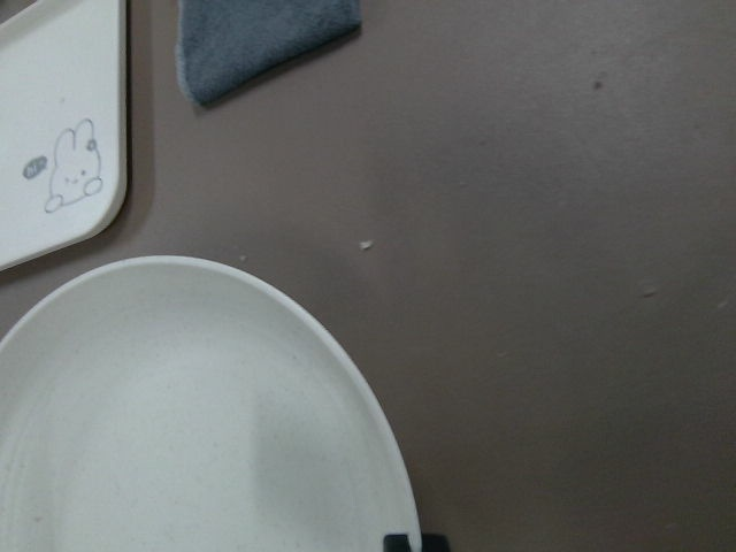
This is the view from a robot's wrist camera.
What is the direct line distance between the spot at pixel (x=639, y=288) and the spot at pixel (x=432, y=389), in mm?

Around 94mm.

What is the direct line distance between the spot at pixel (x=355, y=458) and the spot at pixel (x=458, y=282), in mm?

Around 92mm.

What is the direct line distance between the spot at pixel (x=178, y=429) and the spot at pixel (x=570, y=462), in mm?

Around 157mm.

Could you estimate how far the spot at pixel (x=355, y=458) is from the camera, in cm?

Around 19.1cm.

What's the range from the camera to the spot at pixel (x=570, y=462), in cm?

Around 20.6cm.

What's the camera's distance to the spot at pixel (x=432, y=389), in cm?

Around 23.6cm.

